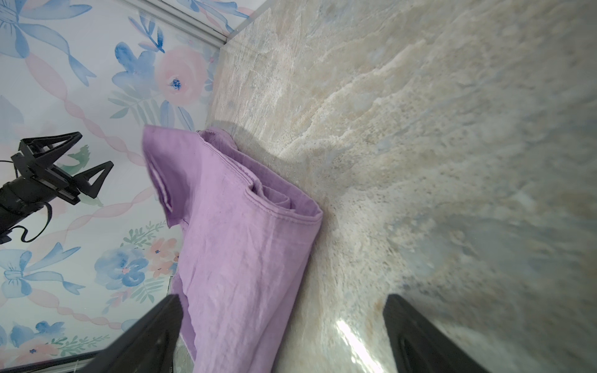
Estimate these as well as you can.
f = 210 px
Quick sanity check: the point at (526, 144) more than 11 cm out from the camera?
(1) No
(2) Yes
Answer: (1) No
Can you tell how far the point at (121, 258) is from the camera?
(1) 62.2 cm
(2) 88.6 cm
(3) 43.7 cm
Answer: (1) 62.2 cm
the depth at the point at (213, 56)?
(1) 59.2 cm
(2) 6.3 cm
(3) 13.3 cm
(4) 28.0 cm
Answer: (1) 59.2 cm
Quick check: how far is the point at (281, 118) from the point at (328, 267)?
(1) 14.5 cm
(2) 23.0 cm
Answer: (1) 14.5 cm
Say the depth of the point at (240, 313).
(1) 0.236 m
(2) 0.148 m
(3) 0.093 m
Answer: (2) 0.148 m
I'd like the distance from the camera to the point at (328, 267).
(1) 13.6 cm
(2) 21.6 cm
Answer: (1) 13.6 cm
